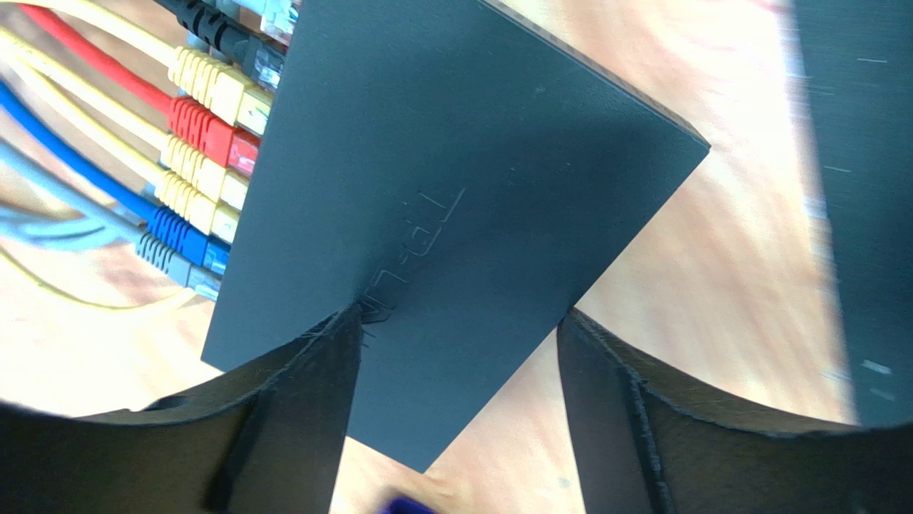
How distant is the switch at column 461, row 182 from the gripper fingertips? In cm, please. Round it. Spell it out.
four centimetres
